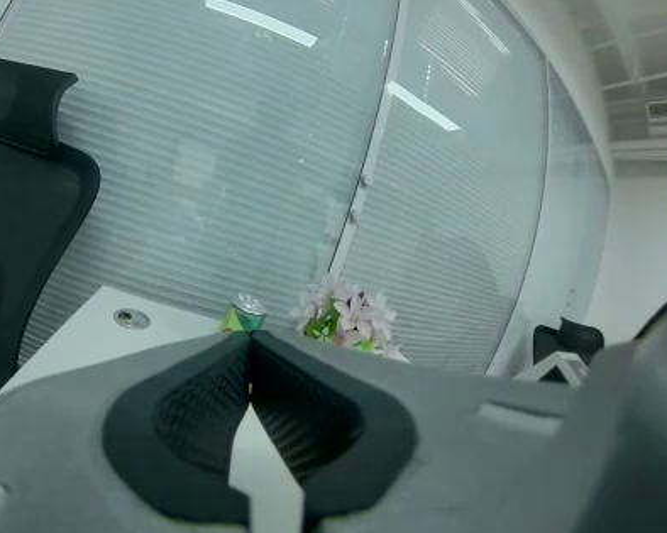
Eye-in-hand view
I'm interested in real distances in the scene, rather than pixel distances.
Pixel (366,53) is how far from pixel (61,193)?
816mm

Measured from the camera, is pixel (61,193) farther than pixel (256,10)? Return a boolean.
False

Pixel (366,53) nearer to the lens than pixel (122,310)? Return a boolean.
False

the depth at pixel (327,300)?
436mm

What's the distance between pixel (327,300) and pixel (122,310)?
370mm

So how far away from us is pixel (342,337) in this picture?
397mm

